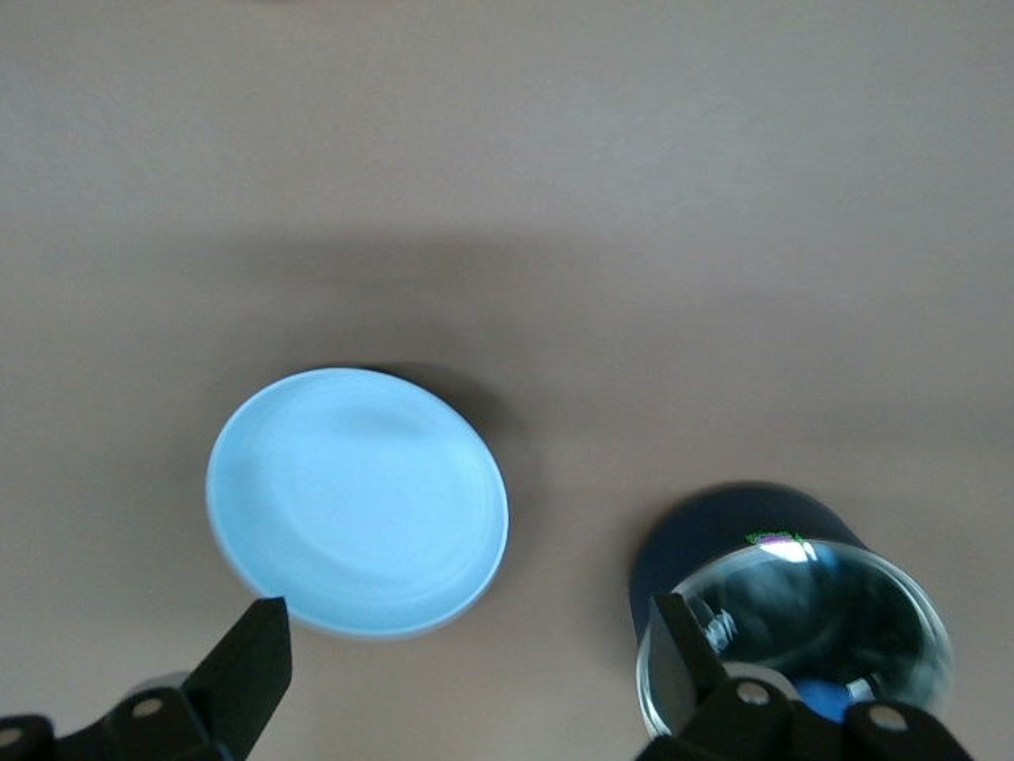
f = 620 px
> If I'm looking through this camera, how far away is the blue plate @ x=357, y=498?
roughly 42.3 cm
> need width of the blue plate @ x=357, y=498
roughly 19.9 cm
